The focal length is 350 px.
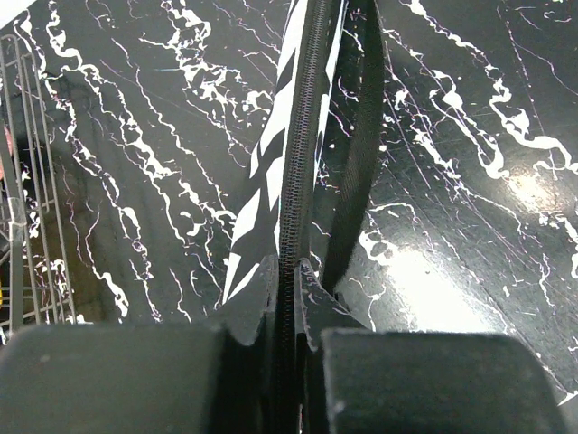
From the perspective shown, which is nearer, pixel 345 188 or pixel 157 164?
pixel 345 188

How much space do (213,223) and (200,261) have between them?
41 mm

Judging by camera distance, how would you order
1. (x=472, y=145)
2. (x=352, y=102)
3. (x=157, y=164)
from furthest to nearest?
(x=157, y=164), (x=352, y=102), (x=472, y=145)

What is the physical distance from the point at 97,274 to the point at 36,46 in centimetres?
31.4

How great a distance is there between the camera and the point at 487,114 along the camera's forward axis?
32.4cm

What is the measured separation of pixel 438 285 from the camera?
12.17 inches

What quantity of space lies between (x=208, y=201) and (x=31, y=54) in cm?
32.3

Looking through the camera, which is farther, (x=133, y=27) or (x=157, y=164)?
(x=133, y=27)

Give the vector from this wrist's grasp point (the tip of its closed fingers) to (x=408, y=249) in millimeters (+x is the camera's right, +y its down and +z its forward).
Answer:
(109, 7, 170)

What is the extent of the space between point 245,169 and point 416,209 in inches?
6.80

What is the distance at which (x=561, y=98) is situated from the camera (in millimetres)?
314

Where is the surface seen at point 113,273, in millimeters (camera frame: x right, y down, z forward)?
(-189, 57, 374)

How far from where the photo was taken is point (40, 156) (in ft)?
1.37

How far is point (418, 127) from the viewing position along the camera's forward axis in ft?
1.10

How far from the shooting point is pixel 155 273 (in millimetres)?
364

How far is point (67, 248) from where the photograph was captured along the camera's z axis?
0.39 m

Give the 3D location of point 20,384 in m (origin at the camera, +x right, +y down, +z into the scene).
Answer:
(-0.024, 0.014, 0.031)

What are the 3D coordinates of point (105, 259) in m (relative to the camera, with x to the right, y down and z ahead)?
(-0.200, 0.043, 0.379)

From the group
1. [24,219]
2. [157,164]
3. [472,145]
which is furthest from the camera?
[157,164]

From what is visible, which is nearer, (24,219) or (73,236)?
(24,219)

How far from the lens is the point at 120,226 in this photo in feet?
1.25

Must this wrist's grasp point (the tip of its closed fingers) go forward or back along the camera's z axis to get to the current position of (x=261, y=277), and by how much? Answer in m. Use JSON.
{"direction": "back", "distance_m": 0.033}

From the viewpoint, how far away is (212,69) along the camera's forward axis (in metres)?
0.39

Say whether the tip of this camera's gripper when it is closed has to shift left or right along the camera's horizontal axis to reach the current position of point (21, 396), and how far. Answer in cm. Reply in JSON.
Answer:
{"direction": "left", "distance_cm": 2.1}

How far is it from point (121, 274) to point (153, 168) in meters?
0.12

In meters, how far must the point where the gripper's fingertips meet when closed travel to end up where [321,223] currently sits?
0.19

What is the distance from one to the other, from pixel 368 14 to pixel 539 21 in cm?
15.9
